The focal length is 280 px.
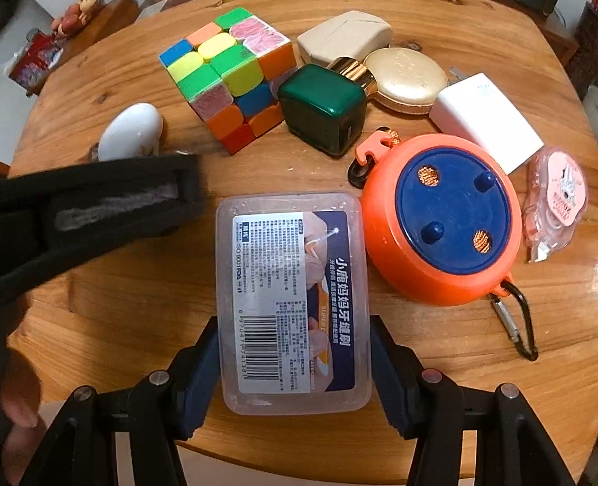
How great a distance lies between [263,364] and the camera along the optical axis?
92 mm

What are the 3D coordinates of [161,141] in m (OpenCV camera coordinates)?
(-0.092, -0.069, 0.164)

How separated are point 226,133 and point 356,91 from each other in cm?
6.8

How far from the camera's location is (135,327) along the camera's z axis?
5.63 inches

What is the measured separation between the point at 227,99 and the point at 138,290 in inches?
4.65

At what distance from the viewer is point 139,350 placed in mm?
140

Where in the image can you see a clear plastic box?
(292, 300)

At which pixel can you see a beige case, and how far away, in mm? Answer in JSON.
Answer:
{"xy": [344, 39], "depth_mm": 131}

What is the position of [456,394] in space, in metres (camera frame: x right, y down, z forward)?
(0.045, 0.043, 0.062)

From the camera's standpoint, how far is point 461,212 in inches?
3.77

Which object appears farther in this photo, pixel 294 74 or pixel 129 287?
pixel 129 287

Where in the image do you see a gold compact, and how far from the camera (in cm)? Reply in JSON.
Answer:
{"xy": [408, 80], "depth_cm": 12.9}

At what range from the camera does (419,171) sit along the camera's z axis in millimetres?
101

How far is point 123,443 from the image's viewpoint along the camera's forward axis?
0.422 ft

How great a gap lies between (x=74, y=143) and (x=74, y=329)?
16.6cm

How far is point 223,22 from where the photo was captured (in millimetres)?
110

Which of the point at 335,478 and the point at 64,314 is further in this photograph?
the point at 64,314

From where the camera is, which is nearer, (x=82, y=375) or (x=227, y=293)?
(x=227, y=293)

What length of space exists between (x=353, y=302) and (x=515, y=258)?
103mm

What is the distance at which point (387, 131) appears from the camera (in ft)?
0.397
